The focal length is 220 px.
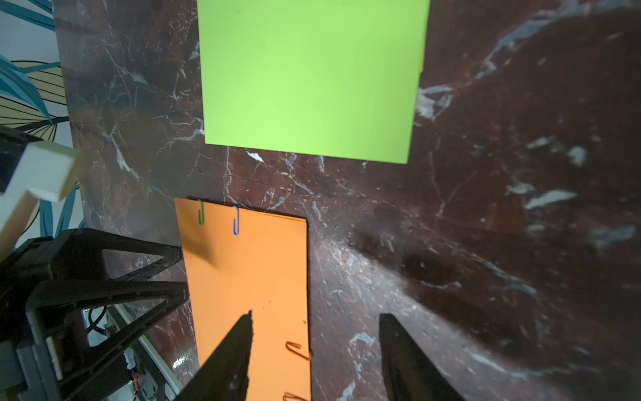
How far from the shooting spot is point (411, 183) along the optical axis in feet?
0.327

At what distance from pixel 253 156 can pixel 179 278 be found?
17.8cm

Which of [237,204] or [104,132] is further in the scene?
[104,132]

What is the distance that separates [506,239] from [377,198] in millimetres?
51

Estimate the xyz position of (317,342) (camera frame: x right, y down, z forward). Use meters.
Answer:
(0.002, 0.088, 0.147)

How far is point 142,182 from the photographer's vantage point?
0.852 ft

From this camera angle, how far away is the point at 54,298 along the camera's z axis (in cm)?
12.2

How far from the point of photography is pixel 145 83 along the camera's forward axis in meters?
0.220

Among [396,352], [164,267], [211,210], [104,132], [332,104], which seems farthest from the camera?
[104,132]

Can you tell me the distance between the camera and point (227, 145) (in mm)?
163

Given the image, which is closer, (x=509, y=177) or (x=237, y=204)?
(x=509, y=177)

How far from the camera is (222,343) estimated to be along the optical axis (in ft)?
0.251

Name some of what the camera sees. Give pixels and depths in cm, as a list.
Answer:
- red paperclip (296, 350): 15.8 cm

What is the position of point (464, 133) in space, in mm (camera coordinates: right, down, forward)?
(58, -23, 87)

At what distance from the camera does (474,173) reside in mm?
87

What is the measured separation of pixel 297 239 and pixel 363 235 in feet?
0.144

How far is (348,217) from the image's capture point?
120 millimetres

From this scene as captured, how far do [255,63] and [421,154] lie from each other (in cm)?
10.9
